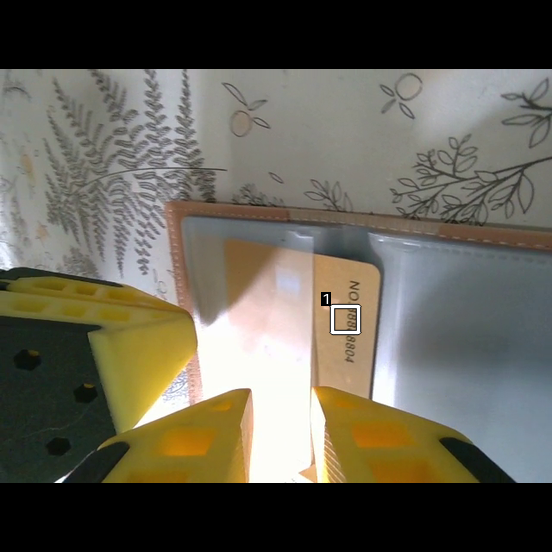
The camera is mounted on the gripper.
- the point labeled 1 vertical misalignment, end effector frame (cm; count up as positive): +1.8
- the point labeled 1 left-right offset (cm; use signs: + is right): +1.9
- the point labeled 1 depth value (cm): 10.0
